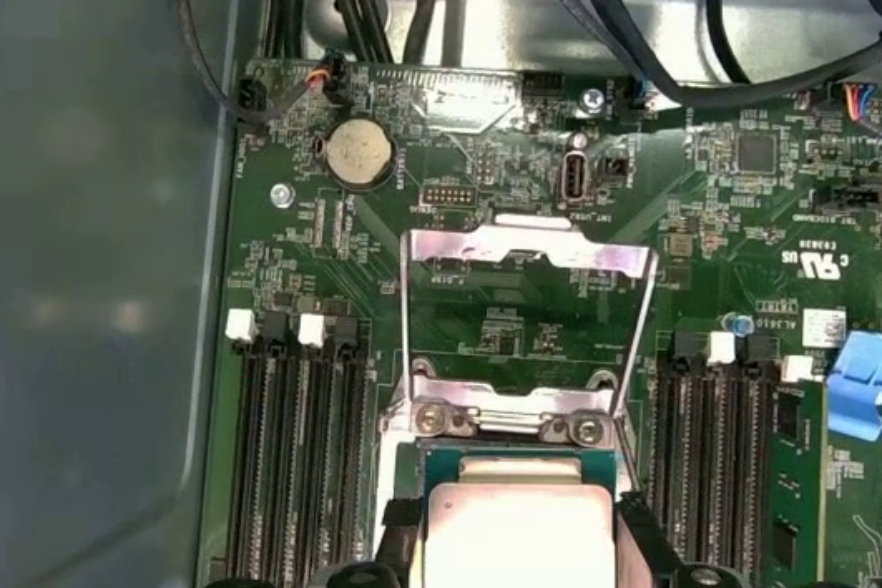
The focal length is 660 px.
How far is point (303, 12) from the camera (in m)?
0.227
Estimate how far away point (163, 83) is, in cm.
16.6
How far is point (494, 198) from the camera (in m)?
0.204
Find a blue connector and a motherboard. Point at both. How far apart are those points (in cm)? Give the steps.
Blue connector: at (869, 357), depth: about 19.2 cm
Motherboard: at (818, 245), depth: about 20.1 cm
Difference across the image: about 3.5 cm
Depth difference = 20.1 - 19.2 = 0.9 cm
Total distance = sqrt(difference across the image^2 + depth difference^2) = sqrt(3.5^2 + 0.9^2) = 3.6 cm
